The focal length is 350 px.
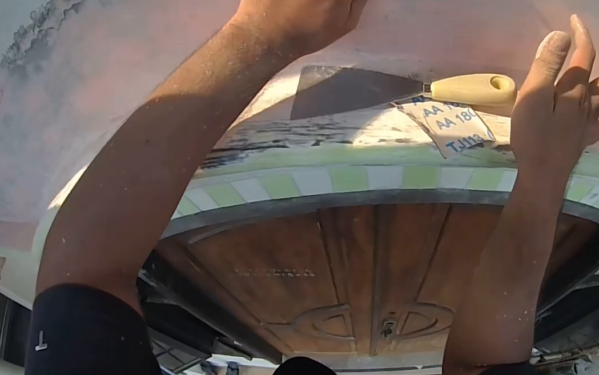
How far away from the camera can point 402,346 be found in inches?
81.21

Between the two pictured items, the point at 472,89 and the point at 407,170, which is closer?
the point at 472,89

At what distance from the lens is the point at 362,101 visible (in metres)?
0.306

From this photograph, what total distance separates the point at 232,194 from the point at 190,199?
8.4 centimetres

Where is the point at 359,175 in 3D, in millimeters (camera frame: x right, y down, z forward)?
(83, -17, 480)

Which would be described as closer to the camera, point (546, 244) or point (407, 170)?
point (546, 244)

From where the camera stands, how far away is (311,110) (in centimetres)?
31.3

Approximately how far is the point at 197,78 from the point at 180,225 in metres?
0.444

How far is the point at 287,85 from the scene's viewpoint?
0.338m

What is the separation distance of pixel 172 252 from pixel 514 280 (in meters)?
0.961

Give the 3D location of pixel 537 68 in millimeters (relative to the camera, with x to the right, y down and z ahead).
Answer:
(172, -89, 202)

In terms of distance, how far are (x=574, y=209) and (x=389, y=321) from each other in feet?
3.686

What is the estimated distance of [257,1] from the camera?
242 mm

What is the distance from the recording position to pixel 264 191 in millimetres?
523

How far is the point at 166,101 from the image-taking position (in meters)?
0.242

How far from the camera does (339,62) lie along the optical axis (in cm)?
33.6

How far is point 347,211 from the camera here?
29.58 inches

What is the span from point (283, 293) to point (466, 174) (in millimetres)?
917

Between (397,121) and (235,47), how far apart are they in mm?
149

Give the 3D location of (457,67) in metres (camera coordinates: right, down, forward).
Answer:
(0.161, -0.125, 0.321)
